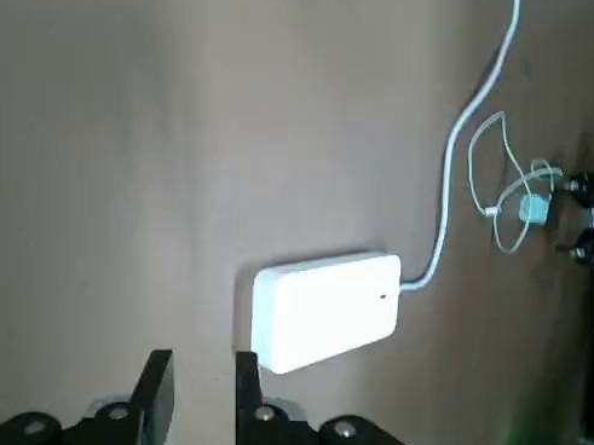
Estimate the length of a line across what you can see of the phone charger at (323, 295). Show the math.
True size: about 9.2 cm
Edge pixels: (319, 259), (332, 356)
Size in the image = sqrt((332 - 319)^2 + (356 - 259)^2) = 98 px
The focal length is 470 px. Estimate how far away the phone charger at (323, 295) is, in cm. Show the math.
Distance from the camera = focal length * true size / size in the image = 470 * 9.2 / 98 = 44.1 cm
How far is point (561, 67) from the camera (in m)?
0.80
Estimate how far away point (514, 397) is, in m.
0.85
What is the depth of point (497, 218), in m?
0.70
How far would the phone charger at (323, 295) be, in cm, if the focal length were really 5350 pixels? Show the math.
Distance from the camera = focal length * true size / size in the image = 5350 * 9.2 / 98 = 502.2 cm
